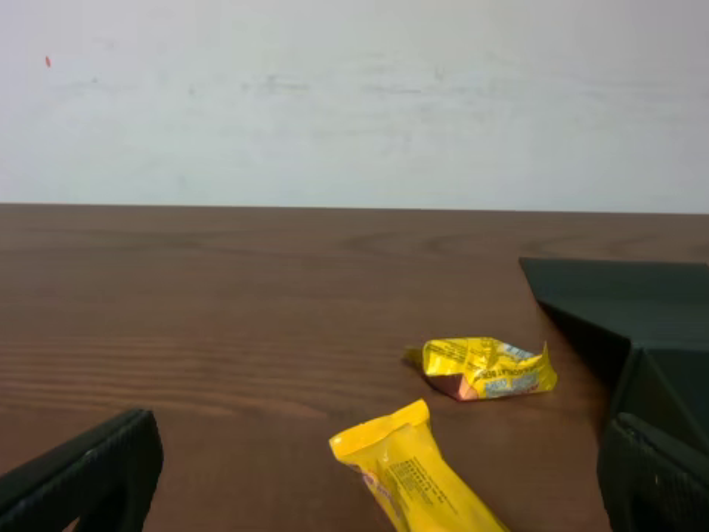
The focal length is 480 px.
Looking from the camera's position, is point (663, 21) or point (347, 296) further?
point (663, 21)

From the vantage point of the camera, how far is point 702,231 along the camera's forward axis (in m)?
0.56

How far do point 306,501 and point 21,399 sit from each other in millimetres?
219

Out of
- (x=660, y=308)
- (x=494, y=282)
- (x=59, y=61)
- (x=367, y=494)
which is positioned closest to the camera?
(x=367, y=494)

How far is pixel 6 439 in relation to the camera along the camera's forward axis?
1.014 ft

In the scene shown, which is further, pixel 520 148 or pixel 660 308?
pixel 520 148

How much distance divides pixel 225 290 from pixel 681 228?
1.770 feet

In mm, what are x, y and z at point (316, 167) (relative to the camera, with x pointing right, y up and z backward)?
(-48, 127, -623)

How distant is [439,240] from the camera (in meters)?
0.54

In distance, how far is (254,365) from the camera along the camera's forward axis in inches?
14.42

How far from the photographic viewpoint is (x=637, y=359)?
259mm

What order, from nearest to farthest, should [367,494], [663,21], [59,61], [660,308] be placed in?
[367,494] < [660,308] < [663,21] < [59,61]

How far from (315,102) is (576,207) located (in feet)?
1.20

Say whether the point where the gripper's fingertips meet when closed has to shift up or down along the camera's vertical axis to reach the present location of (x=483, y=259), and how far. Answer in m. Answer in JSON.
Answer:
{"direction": "up", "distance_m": 0.041}

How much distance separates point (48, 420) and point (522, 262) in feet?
1.40

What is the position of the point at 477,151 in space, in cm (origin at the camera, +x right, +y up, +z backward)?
(15.6, 14.4, -59.7)

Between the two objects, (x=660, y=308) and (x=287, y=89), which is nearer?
(x=660, y=308)

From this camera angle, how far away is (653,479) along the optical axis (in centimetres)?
7.4

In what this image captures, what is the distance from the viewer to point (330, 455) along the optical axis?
0.29 m

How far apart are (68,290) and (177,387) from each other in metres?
0.19

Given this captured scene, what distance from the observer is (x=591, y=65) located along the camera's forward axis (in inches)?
21.25

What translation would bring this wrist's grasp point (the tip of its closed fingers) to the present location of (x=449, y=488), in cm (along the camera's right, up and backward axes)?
(4.5, -7.9, -14.5)

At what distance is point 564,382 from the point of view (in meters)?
0.34

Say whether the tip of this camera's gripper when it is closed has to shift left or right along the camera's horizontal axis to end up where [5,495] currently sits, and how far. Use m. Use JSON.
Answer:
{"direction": "left", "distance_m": 0.048}

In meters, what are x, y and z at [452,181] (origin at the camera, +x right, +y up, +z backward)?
(0.128, 0.110, -0.618)

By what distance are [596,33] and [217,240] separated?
48.7 cm

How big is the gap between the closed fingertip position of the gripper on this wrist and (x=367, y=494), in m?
0.20
